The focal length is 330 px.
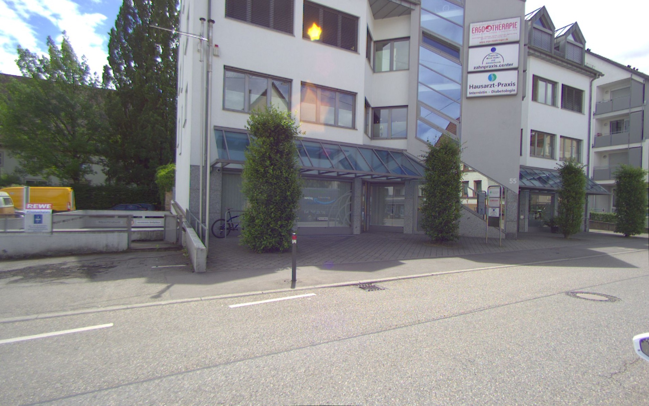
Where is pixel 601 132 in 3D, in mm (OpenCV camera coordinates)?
(25458, -6493, 30905)

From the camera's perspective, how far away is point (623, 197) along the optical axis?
19.0 meters

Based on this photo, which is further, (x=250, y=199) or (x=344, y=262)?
(x=250, y=199)

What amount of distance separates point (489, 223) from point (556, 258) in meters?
4.69

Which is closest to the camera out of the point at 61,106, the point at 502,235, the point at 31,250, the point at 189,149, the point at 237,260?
the point at 237,260

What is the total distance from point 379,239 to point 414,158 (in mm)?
5040

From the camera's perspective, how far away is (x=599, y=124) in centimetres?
3107

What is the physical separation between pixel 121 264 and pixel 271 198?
3749 millimetres

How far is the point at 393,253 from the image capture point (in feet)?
31.8

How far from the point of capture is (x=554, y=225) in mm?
20083

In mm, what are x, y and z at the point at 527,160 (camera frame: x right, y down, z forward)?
(12230, -2617, 20269)

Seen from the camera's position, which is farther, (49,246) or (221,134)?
(221,134)

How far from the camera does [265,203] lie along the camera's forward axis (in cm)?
911

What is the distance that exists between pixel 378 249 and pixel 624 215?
1764 centimetres

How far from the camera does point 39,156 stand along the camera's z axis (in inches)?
1208

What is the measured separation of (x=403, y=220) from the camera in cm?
1581

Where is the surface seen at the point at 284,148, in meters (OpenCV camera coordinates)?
(-1.19, -1.53, 9.30)

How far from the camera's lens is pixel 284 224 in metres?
9.36

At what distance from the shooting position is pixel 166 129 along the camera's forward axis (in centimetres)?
3936

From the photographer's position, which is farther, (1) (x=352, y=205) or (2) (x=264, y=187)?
(1) (x=352, y=205)

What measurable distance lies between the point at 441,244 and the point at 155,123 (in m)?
33.8

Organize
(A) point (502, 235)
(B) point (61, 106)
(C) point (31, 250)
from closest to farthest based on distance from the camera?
(C) point (31, 250) < (A) point (502, 235) < (B) point (61, 106)

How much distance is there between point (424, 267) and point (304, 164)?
18.8 ft
